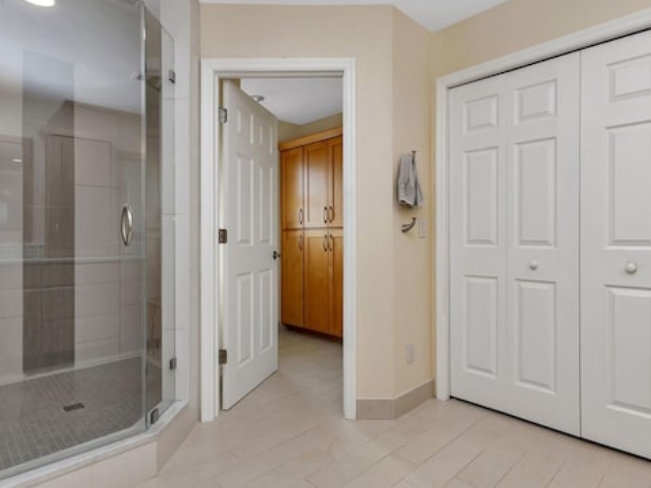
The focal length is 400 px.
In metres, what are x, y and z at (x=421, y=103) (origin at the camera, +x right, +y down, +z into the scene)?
(0.60, -0.86, 2.43)

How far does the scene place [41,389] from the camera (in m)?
2.23

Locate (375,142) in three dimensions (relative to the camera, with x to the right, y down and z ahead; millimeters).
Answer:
(287, -570, 2219)

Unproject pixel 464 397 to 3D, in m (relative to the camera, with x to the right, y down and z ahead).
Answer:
(0.85, 0.93, 2.40)

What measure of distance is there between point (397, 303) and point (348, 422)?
0.70 metres

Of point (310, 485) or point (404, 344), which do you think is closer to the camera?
point (310, 485)

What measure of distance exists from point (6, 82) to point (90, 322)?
1.46 m

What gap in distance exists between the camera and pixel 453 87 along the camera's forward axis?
242cm

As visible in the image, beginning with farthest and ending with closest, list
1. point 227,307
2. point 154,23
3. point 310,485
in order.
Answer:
point 227,307, point 154,23, point 310,485

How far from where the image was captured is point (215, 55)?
7.37 ft

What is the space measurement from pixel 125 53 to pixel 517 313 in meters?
2.55

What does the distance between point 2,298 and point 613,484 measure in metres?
3.07

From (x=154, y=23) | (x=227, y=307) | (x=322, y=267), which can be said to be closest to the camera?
(x=154, y=23)

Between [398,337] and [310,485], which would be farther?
[398,337]

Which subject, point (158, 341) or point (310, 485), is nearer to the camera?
point (310, 485)

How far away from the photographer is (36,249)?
2.43 metres

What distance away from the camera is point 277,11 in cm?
224

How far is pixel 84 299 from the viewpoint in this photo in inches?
105

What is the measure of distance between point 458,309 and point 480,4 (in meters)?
1.76

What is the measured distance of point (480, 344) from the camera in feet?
7.63

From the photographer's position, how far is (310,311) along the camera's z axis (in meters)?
4.04

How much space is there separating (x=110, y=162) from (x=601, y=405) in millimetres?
2982

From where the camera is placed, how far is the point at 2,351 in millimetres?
2194
